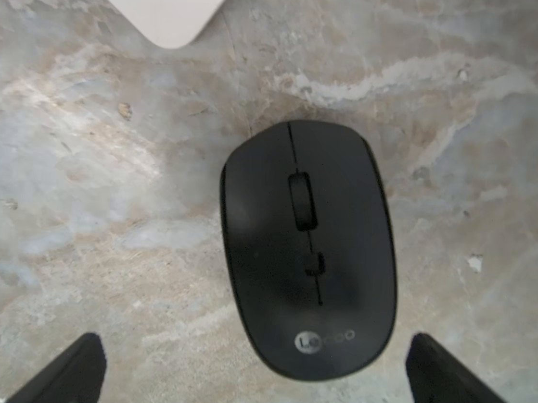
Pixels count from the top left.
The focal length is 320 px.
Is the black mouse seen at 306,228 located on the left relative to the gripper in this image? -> No
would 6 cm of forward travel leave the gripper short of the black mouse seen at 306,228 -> No
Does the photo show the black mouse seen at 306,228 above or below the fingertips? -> Above
